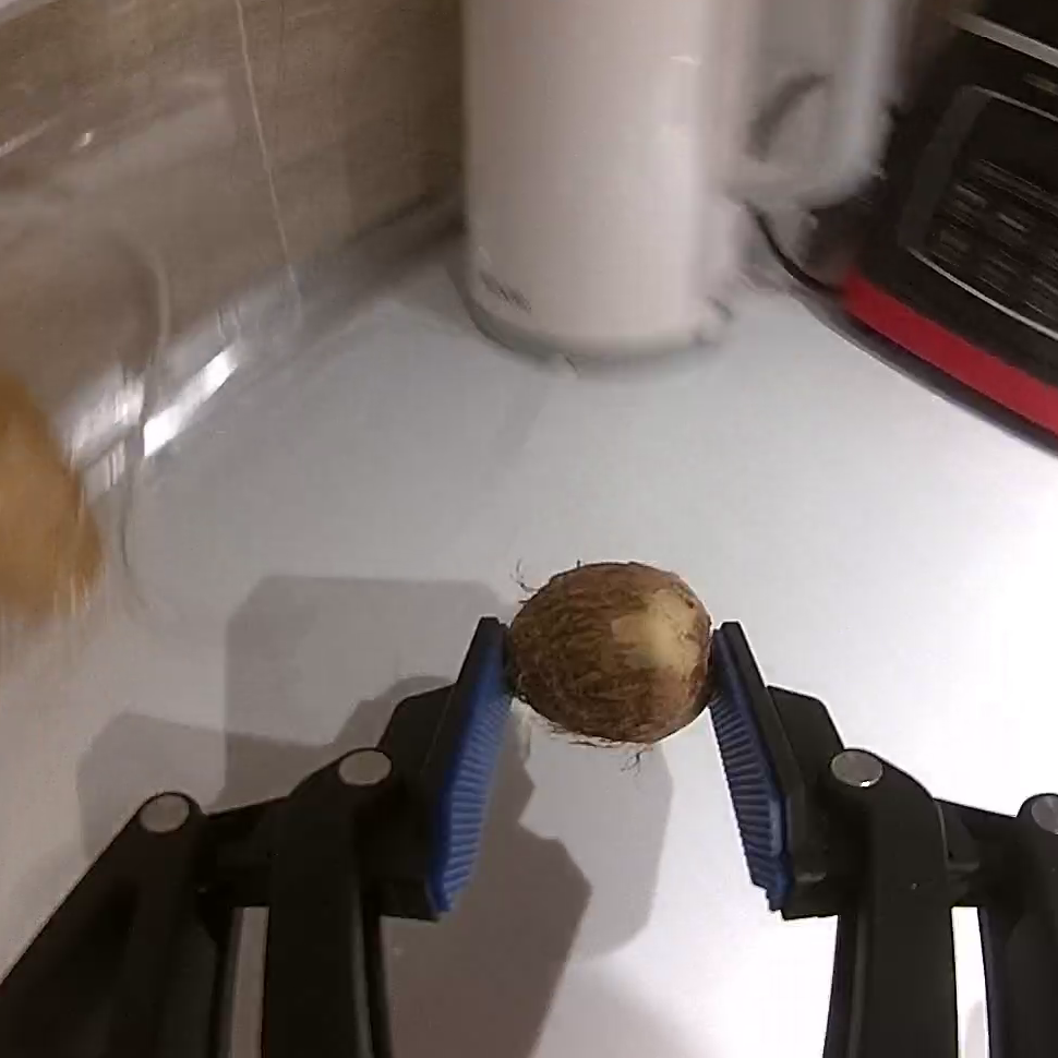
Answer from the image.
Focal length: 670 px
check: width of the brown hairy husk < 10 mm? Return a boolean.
false
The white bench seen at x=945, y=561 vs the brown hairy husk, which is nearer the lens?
brown hairy husk
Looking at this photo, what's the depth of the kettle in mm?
228
